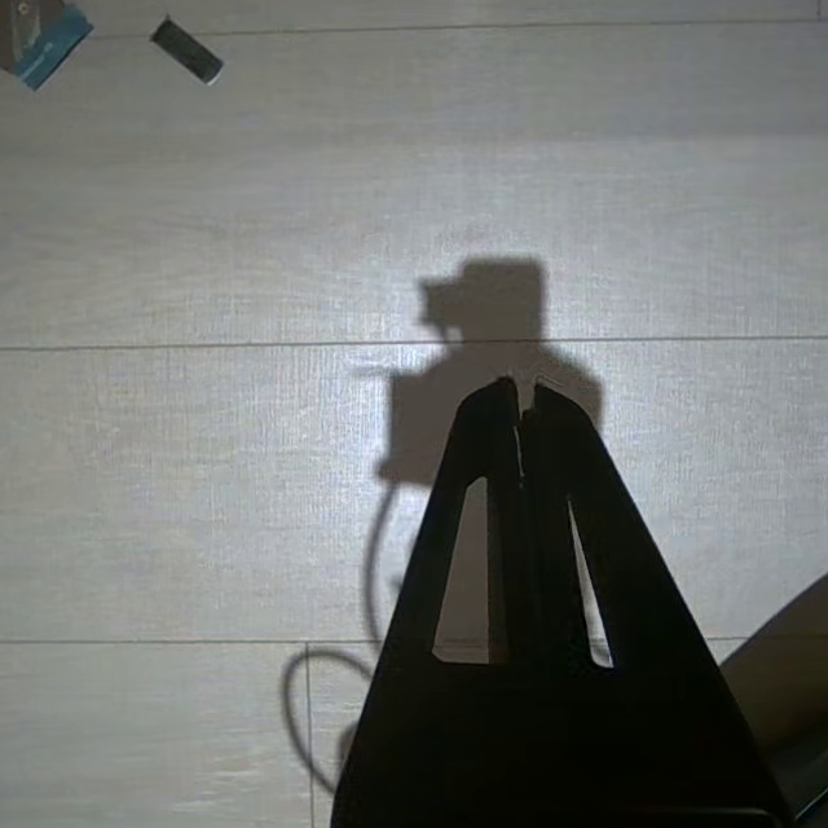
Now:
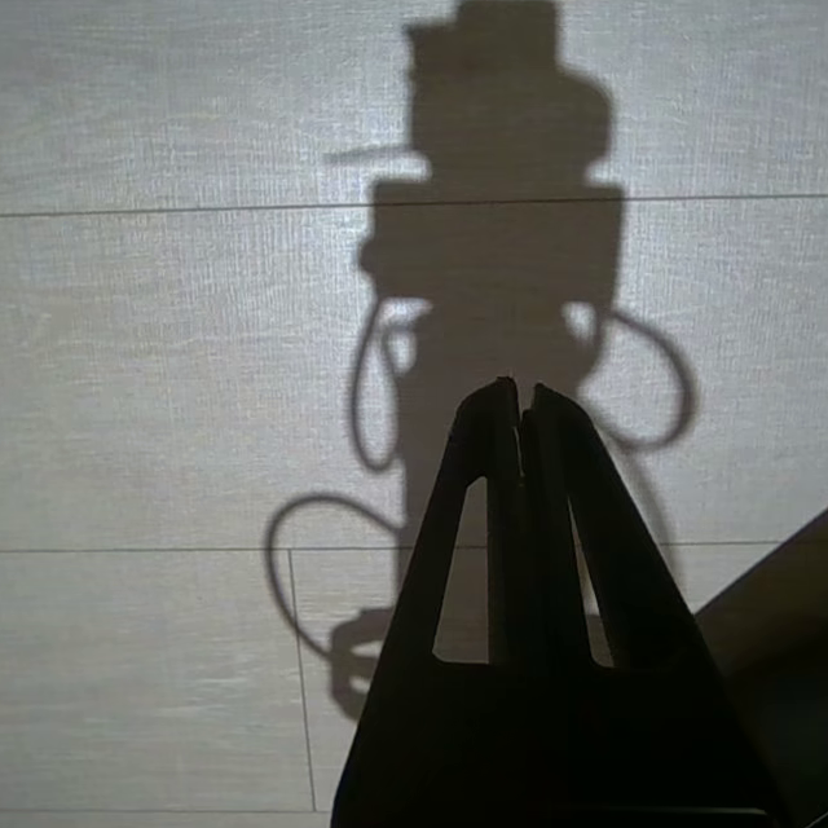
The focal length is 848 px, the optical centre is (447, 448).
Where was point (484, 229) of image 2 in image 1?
[481, 363]
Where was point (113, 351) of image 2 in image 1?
[168, 460]
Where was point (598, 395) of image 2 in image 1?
hidden
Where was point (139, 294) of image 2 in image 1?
[194, 412]
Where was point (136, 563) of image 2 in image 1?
[168, 653]
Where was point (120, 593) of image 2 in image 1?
[150, 682]
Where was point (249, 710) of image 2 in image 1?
[259, 805]
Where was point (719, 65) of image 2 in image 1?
[664, 239]
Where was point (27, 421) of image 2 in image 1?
[87, 520]
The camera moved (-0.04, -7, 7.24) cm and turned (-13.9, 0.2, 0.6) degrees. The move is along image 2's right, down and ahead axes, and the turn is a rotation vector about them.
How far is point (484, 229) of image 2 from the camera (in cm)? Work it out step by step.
Same point in image 1: (481, 363)
Lens distortion: small
Corrected for the turn = (481, 363) rotated by (13.9, -0.2, -0.6) degrees = (478, 145)
Shift in y = 145 - 229 = -84 px
Pixels from centre = 145 - 448 = -303 px
Depth = (focal length * move down - pixels from centre * move ahead) / shift = (848 * (-7) - (-303) * 7.24) / (-84) = (-5936 - (-2193.72)) / (-84) = -3742.28 / (-84) = 44.6 cm
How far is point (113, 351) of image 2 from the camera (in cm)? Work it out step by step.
Same point in image 1: (168, 460)
Lens distortion: small
Corrected for the turn = (168, 460) rotated by (13.9, -0.2, -0.6) degrees = (156, 254)
Shift in y = 254 - 351 = -97 px
Pixels from centre = 254 - 448 = -194 px
Depth = (focal length * move down - pixels from centre * move ahead) / shift = (848 * (-7) - (-194) * 7.24) / (-97) = (-5936 - (-1404.56)) / (-97) = -4531.44 / (-97) = 46.7 cm
